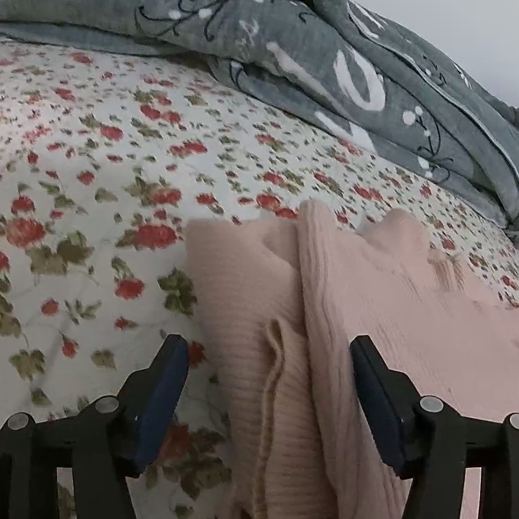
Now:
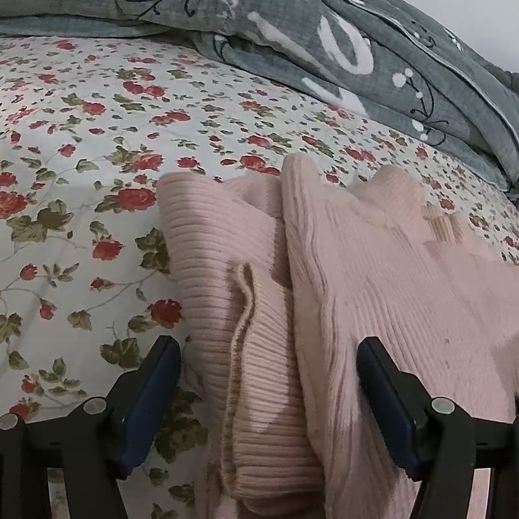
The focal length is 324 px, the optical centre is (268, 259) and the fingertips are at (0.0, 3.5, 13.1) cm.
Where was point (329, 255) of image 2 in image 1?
[343, 303]
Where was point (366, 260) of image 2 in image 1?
[377, 307]
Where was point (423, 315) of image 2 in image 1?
[430, 364]
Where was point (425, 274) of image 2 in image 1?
[430, 320]
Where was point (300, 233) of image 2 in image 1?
[316, 280]
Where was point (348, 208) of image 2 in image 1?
[360, 253]
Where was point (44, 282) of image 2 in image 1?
[66, 319]
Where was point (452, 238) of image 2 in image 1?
[454, 281]
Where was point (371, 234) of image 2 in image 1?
[381, 281]
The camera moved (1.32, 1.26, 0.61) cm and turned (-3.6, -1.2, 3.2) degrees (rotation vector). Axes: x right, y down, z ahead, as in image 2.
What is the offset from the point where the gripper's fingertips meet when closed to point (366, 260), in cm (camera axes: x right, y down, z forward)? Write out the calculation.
In image 1: (377, 307)
Lens distortion: too large to triangulate
Depth by eye ≈ 15.2 cm
Right of the camera ≈ 4.8 cm
Down from the camera ≈ 0.0 cm
Offset = (right, down, depth) - fingertips = (4.8, 0.0, 15.2) - (0.0, 3.5, 13.1) = (4.8, -3.5, 2.1) cm
Is that point where the fingertips would close? no
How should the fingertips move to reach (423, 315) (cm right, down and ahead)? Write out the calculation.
In image 1: (430, 364)
Lens distortion: too large to triangulate
Depth by eye ≈ 14.3 cm
Right of the camera ≈ 7.6 cm
Down from the camera ≈ 2.7 cm
Offset = (right, down, depth) - fingertips = (7.6, 2.7, 14.3) - (0.0, 3.5, 13.1) = (7.6, -0.8, 1.2) cm
Is that point where the fingertips would close? no
